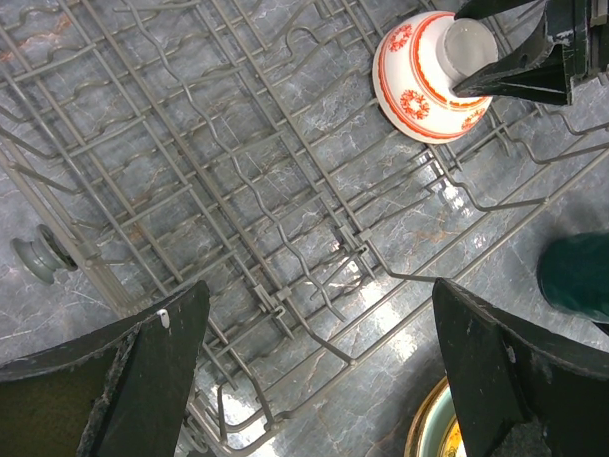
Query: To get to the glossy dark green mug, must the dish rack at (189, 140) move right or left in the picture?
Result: right
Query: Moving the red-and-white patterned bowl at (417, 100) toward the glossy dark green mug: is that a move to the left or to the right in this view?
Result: right
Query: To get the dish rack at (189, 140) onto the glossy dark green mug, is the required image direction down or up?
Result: down
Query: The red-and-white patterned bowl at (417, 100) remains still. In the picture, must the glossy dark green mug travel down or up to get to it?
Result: up
